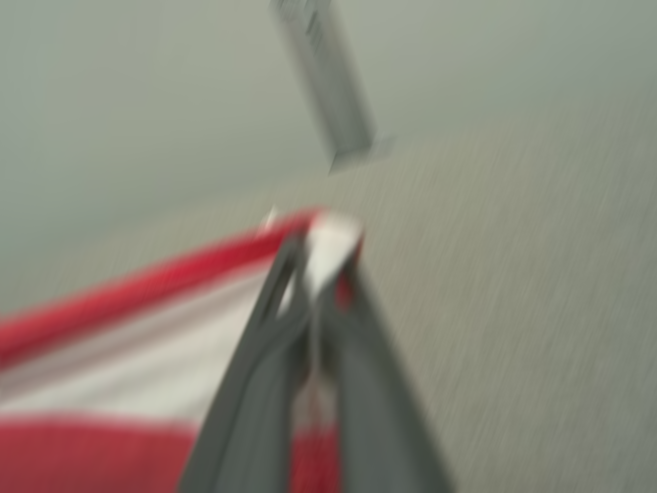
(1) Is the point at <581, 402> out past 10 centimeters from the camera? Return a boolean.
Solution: True
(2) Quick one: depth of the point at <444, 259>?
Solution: About 30.1 centimeters
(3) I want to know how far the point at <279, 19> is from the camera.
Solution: About 64.9 centimeters
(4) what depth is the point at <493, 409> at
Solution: About 22.2 centimeters
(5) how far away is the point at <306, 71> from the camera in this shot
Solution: About 69.5 centimeters
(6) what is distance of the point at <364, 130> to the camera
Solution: About 75.2 centimeters
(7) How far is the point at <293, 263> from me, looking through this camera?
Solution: About 9.9 centimeters
